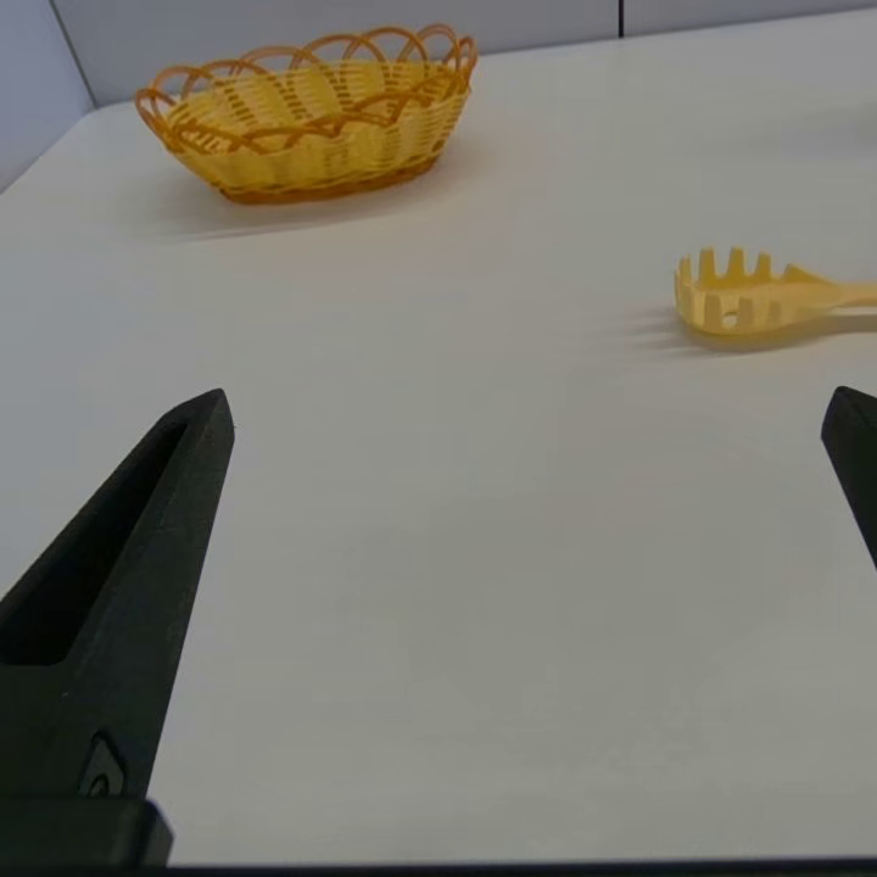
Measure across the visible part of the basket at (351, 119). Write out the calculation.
True span ≈ 15.8 cm
Edges: (166, 147), (469, 90)
Span in the image = √((469 − 166)² + (147 − 90)²) = 308 px
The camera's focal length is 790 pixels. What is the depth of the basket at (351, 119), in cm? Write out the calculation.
Depth = focal length × true span / span in the image = 790 × 15.8 / 308 = 40.5 cm
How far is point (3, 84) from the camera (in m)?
0.504
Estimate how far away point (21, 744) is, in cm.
6.4
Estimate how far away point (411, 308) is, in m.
0.330
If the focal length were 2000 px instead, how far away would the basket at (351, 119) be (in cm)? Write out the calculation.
Depth = focal length × true span / span in the image = 2000 × 15.8 / 308 = 102.6 cm
